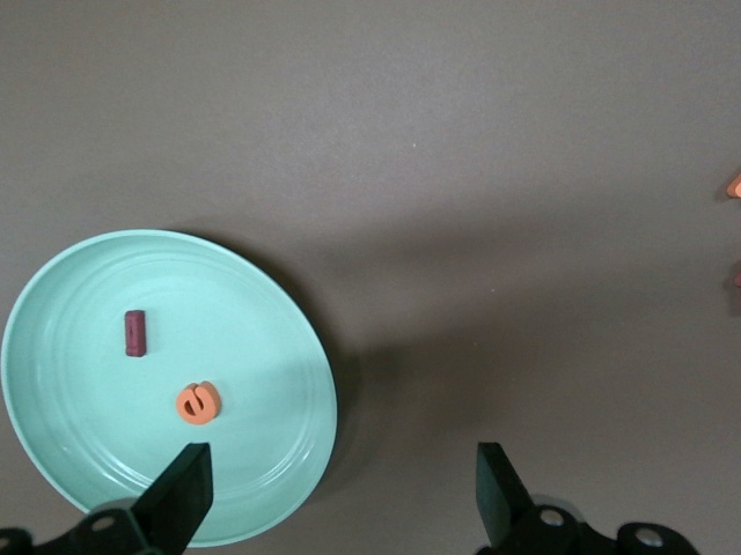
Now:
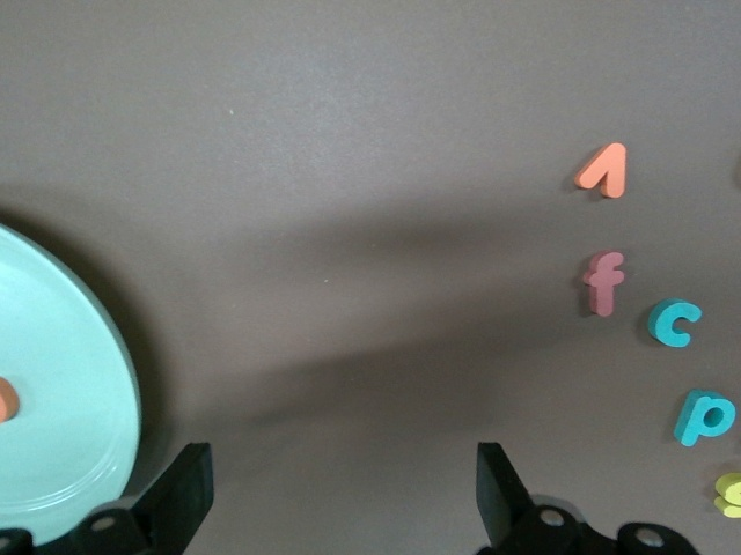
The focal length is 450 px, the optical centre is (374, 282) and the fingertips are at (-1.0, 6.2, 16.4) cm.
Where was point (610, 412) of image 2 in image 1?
out of view
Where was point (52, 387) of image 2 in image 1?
[248, 389]
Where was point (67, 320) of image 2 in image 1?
[265, 331]
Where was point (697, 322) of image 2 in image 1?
out of view
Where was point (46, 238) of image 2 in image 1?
[248, 257]
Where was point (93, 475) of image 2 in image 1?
[283, 465]
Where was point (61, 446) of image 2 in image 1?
[254, 441]
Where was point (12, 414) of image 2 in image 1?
[215, 414]
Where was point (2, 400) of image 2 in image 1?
[209, 402]
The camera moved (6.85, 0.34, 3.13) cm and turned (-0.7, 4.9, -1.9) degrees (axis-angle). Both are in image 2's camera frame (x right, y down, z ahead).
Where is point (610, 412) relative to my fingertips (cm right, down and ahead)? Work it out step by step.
In image 1: out of view, so can't triangulate
Depth ≈ 24.8 cm
Right of the camera ≈ 13.2 cm
Down from the camera ≈ 7.2 cm
Offset = (right, down, depth) - fingertips = (13.2, 7.2, 24.8) - (-1.0, 6.2, 16.4) = (14.2, 1.0, 8.4) cm
Would the fingertips close on that exact spot? no
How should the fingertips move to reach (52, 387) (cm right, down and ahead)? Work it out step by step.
In image 1: (248, 389)
Lens distortion: small
Without the rotation = (248, 389) rotated by (0.7, -4.9, 1.9) degrees = (202, 381)
Shift in x = 202 - 52 = 150 px
Pixels from centre = 202 - 374 = -172 px
Depth = (focal length × move right - pixels from centre × move ahead) / shift = (450 × 6.85 - (-172) × 3.13) / 150 = (3082.5 - (-538.36)) / 150 = 3620.86 / 150 = 24.1 cm
Right of the camera ≈ -17.4 cm
Down from the camera ≈ 5.7 cm
Offset = (right, down, depth) - fingertips = (-17.4, 5.7, 24.1) - (-1.0, 6.2, 16.4) = (-16.4, -0.5, 7.7) cm
Would the fingertips close on that exact spot? no
